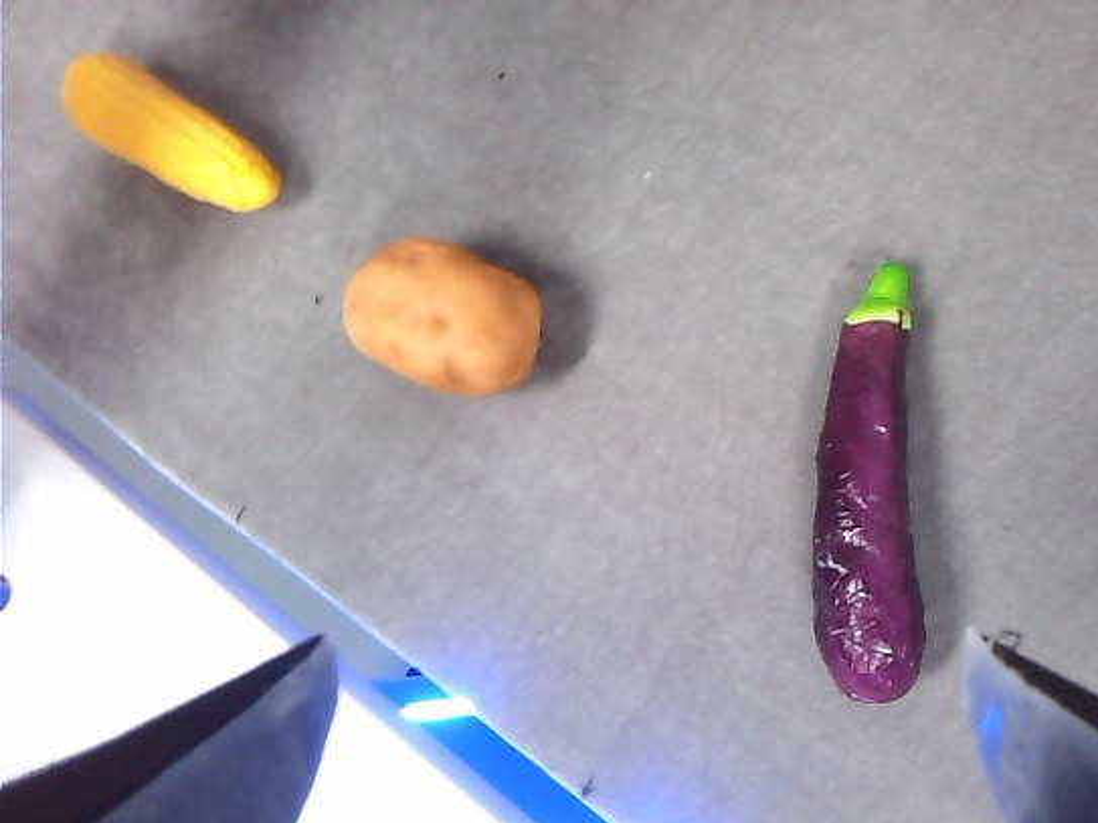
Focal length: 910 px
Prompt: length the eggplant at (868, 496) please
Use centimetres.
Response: 15.3 cm.

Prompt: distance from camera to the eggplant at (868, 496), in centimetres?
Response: 34.2 cm.

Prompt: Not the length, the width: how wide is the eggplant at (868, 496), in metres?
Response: 0.033 m.

